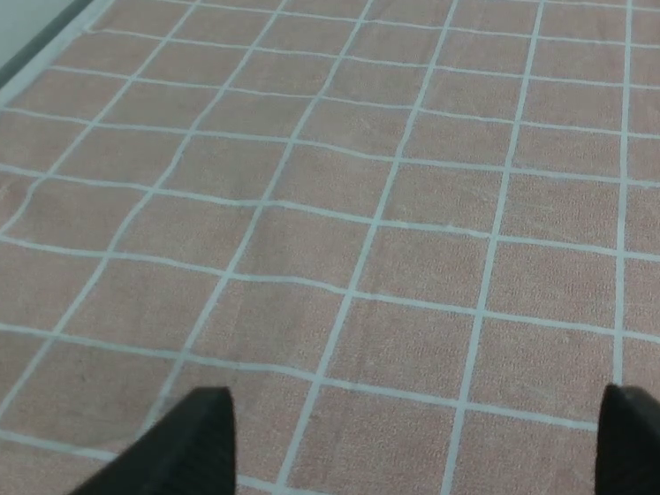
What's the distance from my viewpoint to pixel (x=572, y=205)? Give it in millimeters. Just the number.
314
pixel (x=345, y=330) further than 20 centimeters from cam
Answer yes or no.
yes
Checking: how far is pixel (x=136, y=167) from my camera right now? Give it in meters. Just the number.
0.351
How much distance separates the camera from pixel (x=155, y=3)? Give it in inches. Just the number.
18.1
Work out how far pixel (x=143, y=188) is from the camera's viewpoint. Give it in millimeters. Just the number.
340
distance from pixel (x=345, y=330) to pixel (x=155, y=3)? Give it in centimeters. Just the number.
26.9
